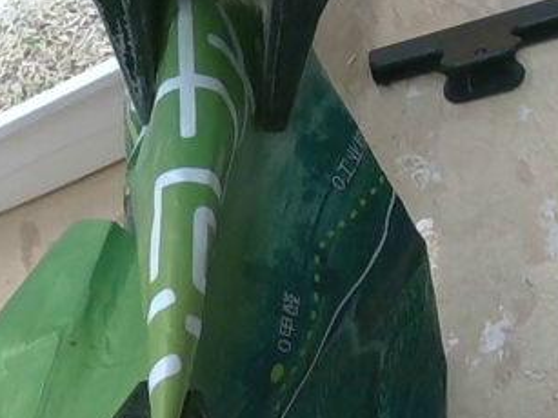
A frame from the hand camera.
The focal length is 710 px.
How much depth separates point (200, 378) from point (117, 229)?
0.043 m
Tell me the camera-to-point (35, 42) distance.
0.440 m
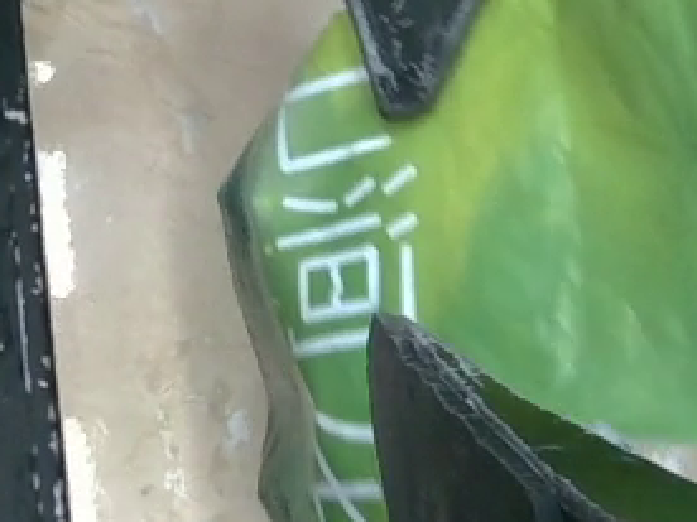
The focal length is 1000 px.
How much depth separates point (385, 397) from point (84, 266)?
0.276 m
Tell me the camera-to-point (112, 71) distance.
0.434 m
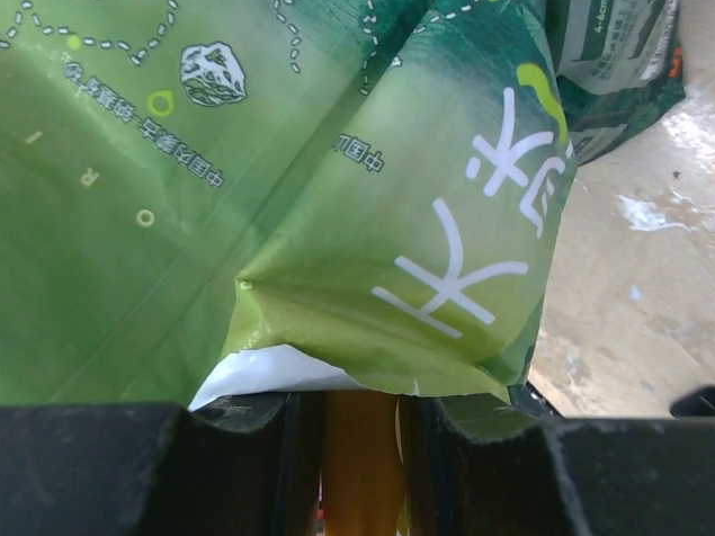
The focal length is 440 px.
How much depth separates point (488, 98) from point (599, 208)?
0.121 m
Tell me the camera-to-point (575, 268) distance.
0.243 m
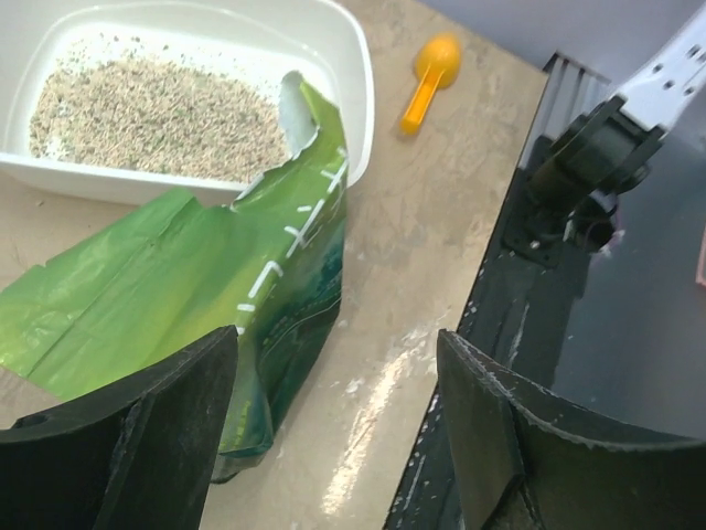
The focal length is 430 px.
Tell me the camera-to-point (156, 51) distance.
0.491 m
